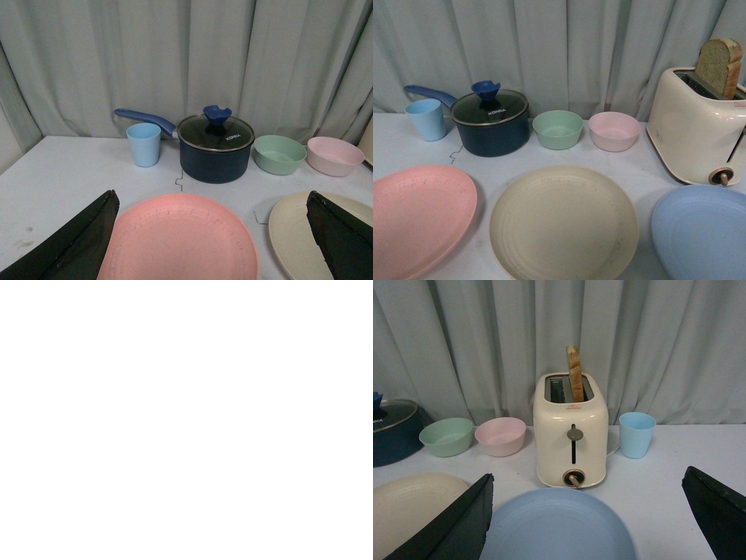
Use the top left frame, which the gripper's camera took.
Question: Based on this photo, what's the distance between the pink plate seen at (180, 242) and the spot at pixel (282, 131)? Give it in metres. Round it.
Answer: Roughly 0.41 metres.

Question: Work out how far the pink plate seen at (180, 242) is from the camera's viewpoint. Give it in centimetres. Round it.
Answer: 37 centimetres or so.

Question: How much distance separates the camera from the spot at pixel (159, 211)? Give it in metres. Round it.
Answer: The spot at pixel (159, 211) sits about 0.42 metres away.

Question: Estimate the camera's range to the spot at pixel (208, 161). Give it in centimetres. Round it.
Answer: I'd say 47 centimetres.

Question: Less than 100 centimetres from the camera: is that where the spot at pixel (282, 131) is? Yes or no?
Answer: yes

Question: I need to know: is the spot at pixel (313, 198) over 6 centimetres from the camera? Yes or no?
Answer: yes

